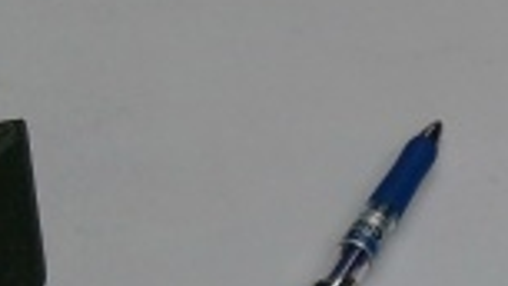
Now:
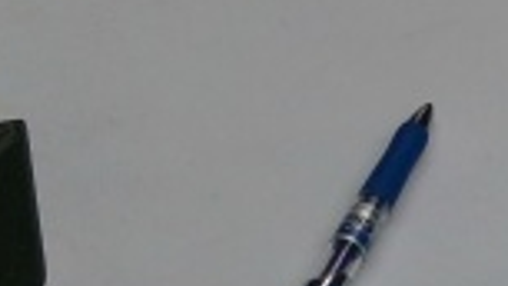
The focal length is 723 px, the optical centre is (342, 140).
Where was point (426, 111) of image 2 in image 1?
[436, 127]
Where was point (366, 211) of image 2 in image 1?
[375, 218]
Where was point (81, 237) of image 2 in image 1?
[87, 220]
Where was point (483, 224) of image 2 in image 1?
[488, 241]
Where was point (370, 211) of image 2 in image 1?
[378, 218]
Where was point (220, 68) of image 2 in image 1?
[234, 67]
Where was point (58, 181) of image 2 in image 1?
[66, 162]
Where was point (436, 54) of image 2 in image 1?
[447, 73]
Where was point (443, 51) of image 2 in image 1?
[453, 71]
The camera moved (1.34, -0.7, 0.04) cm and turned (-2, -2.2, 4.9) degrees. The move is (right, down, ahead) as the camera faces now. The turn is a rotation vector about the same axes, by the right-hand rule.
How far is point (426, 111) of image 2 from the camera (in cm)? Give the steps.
Same point in image 1: (436, 127)
Lens distortion: small
Corrected for the turn = (436, 127) rotated by (2, 2.2, -4.9) degrees = (462, 92)
Disparity in x = 462 - 426 = 36 px
Pixels from centre = 462 - 342 = 120 px
Depth = (focal length · move right - pixels from centre · move ahead) / disparity = (723 · 1.34 - 120 · 0.04) / 36 = (968.82 - 4.8) / 36 = 964.02 / 36 = 26.8 cm
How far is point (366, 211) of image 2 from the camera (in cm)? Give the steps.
Same point in image 1: (375, 218)
Lens distortion: small
Corrected for the turn = (375, 218) rotated by (2, 2.2, -4.9) degrees = (408, 188)
Disparity in x = 408 - 366 = 42 px
Pixels from centre = 408 - 342 = 66 px
Depth = (focal length · move right - pixels from centre · move ahead) / disparity = (723 · 1.34 - 66 · 0.04) / 42 = (968.82 - 2.64) / 42 = 966.18 / 42 = 23.0 cm
